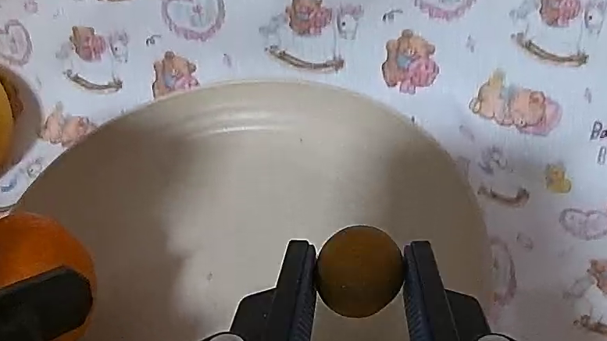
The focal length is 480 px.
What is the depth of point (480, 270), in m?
0.143
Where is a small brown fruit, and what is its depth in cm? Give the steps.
Position in the image: (360, 270)
Opposite edges: (360, 225), (360, 317)
Apparent size = 317 − 225 = 92 px
Real size ≈ 2.3 cm
Distance = focal length × real size / apparent size = 480 × 2.3 / 92 = 12.0 cm
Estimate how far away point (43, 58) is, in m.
0.250
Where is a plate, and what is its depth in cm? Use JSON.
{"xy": [219, 198], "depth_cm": 19.9}
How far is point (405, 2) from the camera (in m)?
0.242
